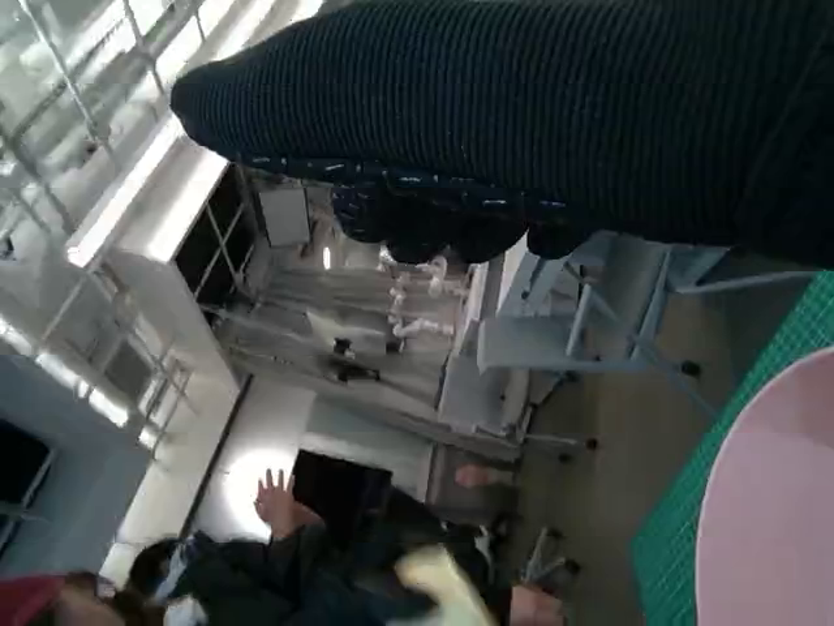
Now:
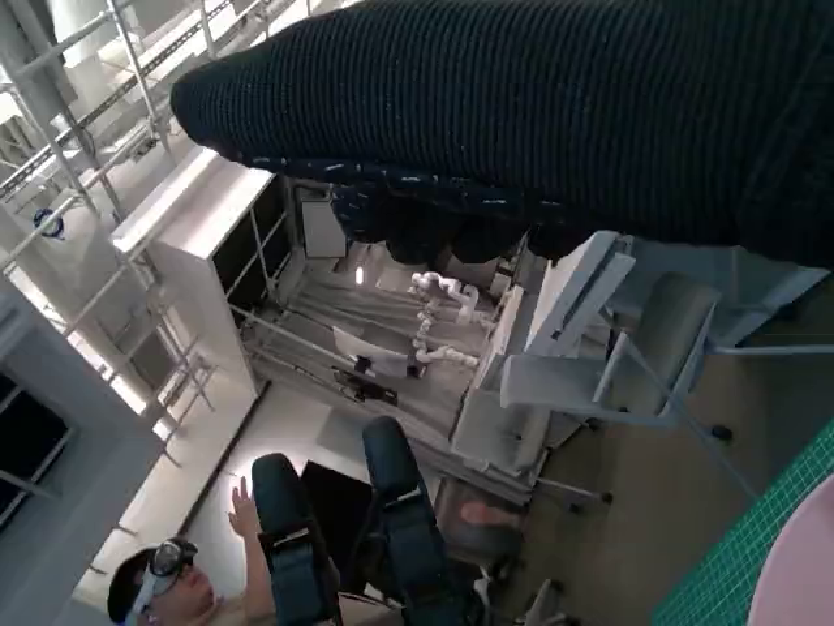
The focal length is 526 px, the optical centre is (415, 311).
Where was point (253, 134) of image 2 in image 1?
on the gripper
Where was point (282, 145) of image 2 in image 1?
on the gripper
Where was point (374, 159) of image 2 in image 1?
on the gripper
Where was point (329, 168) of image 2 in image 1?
on the gripper
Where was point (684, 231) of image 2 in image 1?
on the gripper
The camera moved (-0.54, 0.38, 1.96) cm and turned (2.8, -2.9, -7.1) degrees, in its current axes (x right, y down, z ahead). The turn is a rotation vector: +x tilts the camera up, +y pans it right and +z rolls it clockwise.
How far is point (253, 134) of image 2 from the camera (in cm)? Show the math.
In image 1: it moves with the camera, so can't triangulate
Depth ≈ 9.6 cm
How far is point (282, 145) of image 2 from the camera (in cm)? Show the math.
In image 1: it moves with the camera, so can't triangulate
Depth ≈ 9.5 cm
